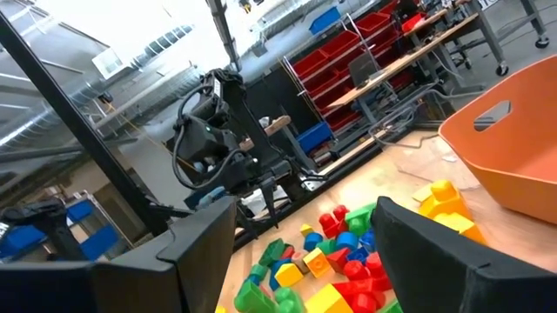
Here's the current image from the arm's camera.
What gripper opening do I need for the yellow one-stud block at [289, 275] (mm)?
41 millimeters
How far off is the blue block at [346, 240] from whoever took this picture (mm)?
459 millimeters
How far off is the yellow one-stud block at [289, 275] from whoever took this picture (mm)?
472 millimeters
